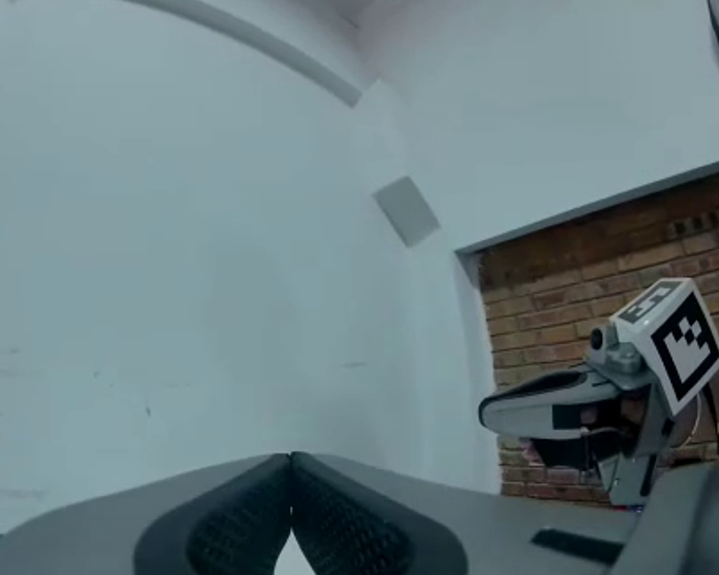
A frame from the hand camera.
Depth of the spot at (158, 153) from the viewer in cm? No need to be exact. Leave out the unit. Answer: 44
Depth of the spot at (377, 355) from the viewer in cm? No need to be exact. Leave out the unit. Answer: 78
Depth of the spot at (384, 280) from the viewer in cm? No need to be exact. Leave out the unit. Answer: 91
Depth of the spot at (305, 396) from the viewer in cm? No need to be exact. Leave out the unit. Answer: 55
